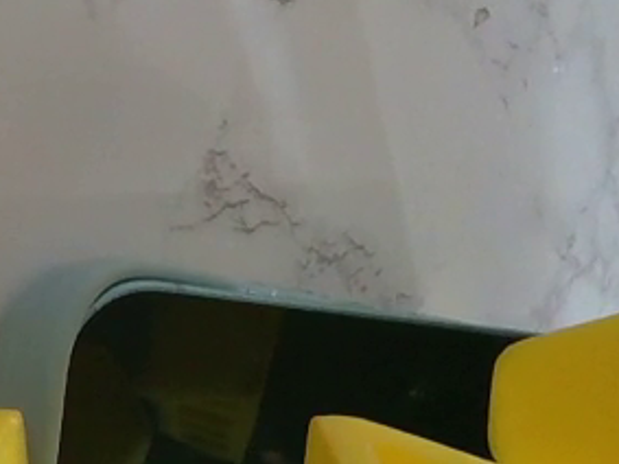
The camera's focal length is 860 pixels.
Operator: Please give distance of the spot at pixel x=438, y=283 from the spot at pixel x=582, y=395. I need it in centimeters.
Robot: 13.2 centimeters
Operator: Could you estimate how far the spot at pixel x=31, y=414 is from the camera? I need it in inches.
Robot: 3.7 inches
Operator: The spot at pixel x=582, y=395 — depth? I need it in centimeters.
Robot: 10.1 centimeters
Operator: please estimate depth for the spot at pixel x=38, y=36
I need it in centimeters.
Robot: 10.5 centimeters
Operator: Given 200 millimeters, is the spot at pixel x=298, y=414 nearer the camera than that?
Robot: Yes
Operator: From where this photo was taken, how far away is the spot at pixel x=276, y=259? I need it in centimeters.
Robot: 15.9 centimeters
